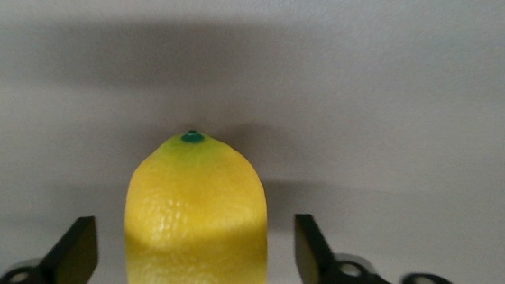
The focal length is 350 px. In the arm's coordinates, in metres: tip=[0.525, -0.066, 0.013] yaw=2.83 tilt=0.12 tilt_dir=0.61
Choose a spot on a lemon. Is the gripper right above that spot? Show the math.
Lemon: pixel (196, 225)
Where the gripper would land: (195, 223)
Gap right in the picture ≈ 0.006 m
Gap up in the picture ≈ 0.025 m
Picture right, in the arm's axes = (cos(yaw), sin(yaw)) = (cos(2.83), sin(2.83)) = (-0.952, 0.307)
Picture up, in the arm's axes = (-sin(yaw), cos(yaw)) = (-0.307, -0.952)
Move = gap right * picture right + gap up * picture up = 0.006 * (-0.952, 0.307) + 0.025 * (-0.307, -0.952) = (-0.013, -0.022) m
New position = tip + move = (0.525, -0.066) + (-0.013, -0.022) = (0.512, -0.088) m
Distance to move = sqrt((-0.013)^2 + (-0.022)^2) = 0.026 m
Lined up (within 0.02 m)? 0.026 >= 0.02, so no
